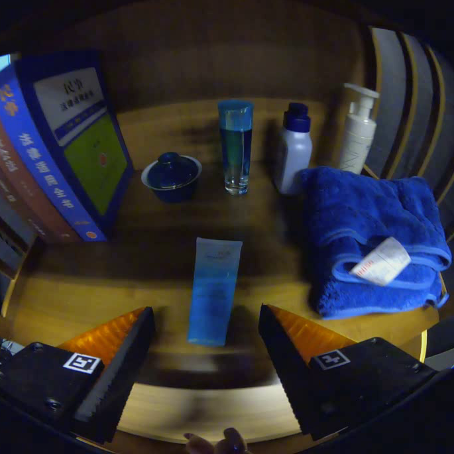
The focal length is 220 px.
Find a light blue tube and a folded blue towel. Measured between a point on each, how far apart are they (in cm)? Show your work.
Light blue tube: at (211, 289), depth ≈ 18.7 cm
Folded blue towel: at (370, 238), depth ≈ 12.6 cm
Gap in the image plane ≈ 12.9 cm
Depth gap = 18.7 - 12.6 = 6.1 cm
Total distance = sqrt(gap in the image plane^2 + depth gap^2) = sqrt(12.9^2 + 6.1^2) = 14.3 cm
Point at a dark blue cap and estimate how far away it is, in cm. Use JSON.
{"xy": [297, 119], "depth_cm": 18.1}
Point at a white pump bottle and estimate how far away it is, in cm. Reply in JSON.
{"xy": [358, 130], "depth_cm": 19.3}
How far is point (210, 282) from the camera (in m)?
0.192
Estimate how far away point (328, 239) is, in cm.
13.5
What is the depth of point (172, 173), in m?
0.238
